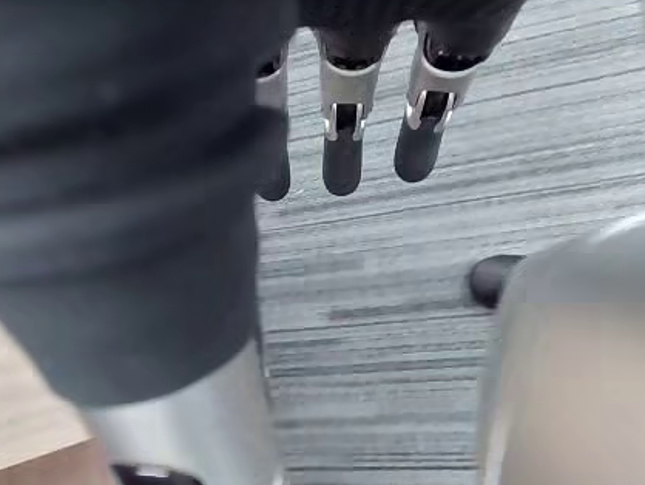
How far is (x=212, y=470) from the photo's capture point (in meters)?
0.059

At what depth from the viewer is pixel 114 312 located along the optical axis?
45 millimetres

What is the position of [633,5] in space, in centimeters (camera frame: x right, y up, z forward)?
(33.6, 25.5, 56.2)

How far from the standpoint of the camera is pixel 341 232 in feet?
1.980

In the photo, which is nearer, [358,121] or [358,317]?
[358,121]

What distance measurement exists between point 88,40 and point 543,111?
2.000 feet

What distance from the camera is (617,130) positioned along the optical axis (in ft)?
1.802

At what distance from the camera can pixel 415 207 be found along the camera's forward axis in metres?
0.588

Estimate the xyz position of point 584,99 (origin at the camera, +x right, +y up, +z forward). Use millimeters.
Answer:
(288, 156, 561)

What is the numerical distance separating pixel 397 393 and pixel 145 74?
568 millimetres

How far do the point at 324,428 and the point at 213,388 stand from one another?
1.839 feet

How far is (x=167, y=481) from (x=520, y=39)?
0.637 m

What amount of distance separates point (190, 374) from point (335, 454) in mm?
570

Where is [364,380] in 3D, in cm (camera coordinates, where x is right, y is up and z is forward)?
(5.2, -17.2, 57.0)

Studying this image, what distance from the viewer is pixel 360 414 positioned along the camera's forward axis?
0.565 m

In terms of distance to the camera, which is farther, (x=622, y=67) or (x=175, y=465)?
(x=622, y=67)

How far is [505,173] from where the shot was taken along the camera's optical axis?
0.569m

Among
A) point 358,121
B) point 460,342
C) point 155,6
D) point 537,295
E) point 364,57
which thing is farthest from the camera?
point 460,342

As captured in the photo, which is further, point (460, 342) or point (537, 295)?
point (460, 342)

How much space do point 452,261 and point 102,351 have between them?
0.552 meters

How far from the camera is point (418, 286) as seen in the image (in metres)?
0.573

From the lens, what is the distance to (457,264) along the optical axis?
567 millimetres

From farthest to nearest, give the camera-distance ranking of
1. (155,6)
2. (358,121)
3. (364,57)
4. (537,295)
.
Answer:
(537,295), (358,121), (364,57), (155,6)
